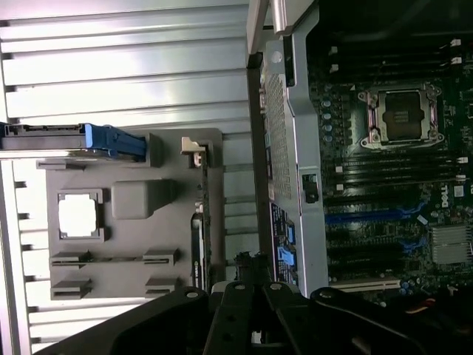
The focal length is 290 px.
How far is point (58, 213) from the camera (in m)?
0.35
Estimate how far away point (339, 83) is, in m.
0.34
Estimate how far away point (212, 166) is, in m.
0.34
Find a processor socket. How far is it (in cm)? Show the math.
Pixel: (401, 110)
Edges: (367, 118), (436, 114)
Size in pixels = √((436 - 367)² + (118 - 114)²) = 69 px
Real size ≈ 8.3 cm
Depth = focal length × real size / size in pixels = 290 × 8.3 / 69 = 34.9 cm
